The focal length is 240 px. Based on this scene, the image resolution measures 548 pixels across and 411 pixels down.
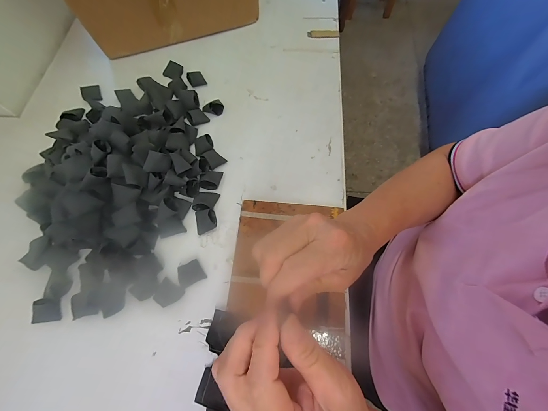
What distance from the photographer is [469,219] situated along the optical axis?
0.24 meters

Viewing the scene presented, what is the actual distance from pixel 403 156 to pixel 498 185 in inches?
48.60

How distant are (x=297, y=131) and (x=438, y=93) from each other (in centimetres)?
130.9

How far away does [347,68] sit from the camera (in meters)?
1.52

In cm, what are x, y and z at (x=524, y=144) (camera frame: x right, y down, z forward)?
(22.5, -5.4, 21.3)

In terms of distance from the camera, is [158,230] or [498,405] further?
[158,230]

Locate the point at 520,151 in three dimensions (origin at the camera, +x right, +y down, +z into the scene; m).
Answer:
(0.223, -0.049, 0.214)

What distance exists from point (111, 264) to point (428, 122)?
165.8 centimetres

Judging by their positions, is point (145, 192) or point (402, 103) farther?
point (402, 103)

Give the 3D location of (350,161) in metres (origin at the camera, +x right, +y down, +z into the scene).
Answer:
(0.436, -0.247, 1.349)

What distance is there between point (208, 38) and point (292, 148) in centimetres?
36.0

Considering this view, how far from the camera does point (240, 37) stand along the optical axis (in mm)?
573

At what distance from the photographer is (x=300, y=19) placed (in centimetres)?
61.3

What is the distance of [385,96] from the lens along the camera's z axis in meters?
1.47

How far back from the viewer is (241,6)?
24.09 inches

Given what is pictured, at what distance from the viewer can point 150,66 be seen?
55.1 centimetres

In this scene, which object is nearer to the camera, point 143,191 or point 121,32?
point 143,191

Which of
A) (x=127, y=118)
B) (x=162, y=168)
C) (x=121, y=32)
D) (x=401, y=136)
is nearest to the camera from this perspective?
(x=162, y=168)

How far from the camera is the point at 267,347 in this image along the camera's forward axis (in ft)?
0.45

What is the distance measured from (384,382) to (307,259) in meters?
0.33

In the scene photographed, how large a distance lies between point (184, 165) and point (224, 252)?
0.542 ft

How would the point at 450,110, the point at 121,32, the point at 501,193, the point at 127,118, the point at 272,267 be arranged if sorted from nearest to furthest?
the point at 272,267 → the point at 501,193 → the point at 127,118 → the point at 121,32 → the point at 450,110

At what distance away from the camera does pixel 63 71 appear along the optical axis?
1.787ft
